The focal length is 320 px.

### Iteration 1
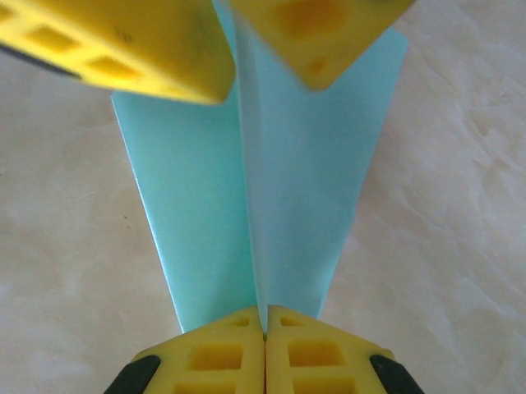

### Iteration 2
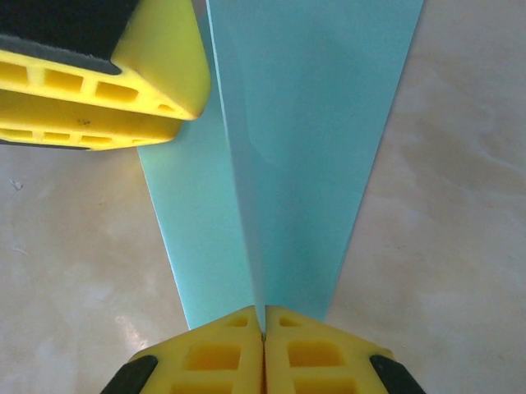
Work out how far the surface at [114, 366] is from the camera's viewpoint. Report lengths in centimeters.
10.6

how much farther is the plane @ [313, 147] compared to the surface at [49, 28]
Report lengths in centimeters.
5.4

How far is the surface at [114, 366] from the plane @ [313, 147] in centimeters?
10.0

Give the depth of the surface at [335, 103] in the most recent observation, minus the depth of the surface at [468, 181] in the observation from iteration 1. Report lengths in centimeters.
-2.1

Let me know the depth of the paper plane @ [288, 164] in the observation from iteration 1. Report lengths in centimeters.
11.9

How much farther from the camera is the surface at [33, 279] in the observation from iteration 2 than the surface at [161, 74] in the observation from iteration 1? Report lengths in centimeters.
5.8

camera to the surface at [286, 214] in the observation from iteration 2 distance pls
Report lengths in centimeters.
10.9

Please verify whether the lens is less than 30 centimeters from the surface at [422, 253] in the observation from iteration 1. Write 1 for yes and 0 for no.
1

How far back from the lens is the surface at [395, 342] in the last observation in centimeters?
9.0

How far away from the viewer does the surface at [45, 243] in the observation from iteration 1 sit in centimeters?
9.4

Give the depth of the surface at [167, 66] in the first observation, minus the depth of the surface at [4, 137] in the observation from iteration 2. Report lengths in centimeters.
-3.7

